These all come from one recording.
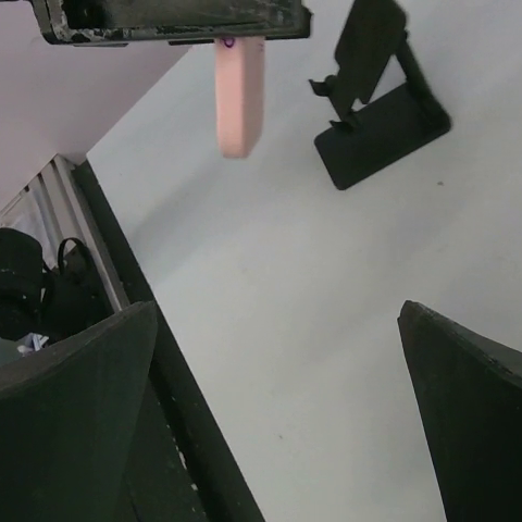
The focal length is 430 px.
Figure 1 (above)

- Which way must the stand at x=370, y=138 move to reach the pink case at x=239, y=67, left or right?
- Left.
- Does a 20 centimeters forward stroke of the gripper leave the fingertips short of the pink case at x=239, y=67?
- No.
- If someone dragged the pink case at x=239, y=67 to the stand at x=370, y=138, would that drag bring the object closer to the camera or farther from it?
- Farther.
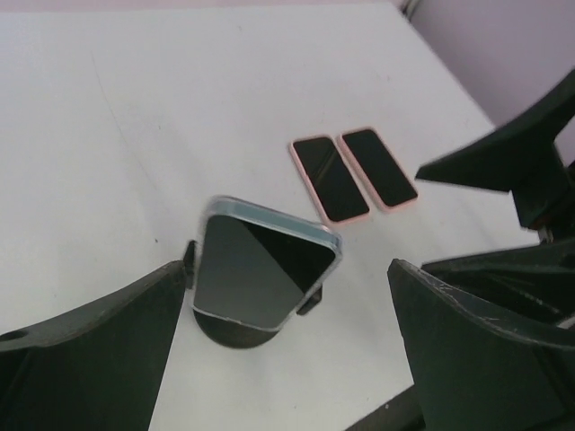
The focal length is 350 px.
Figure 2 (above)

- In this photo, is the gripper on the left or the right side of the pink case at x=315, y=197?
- Left.
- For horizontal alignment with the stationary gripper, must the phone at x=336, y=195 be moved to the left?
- Yes.
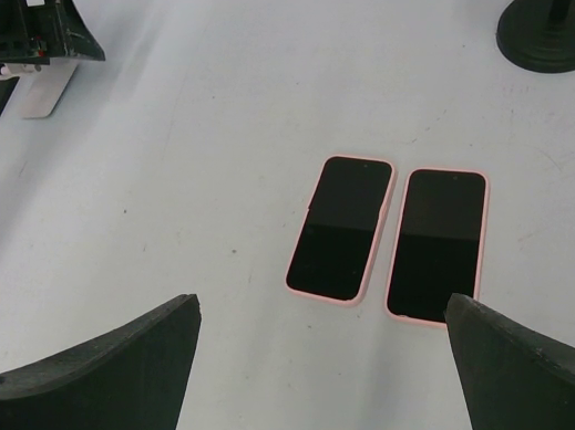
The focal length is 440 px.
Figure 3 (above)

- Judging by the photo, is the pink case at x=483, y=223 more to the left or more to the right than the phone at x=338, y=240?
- Right.
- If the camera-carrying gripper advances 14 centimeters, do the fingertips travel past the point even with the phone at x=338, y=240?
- No.
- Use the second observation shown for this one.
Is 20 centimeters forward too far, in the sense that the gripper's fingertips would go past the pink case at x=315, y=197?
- No.
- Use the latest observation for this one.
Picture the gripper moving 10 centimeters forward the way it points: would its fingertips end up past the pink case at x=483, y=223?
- No.
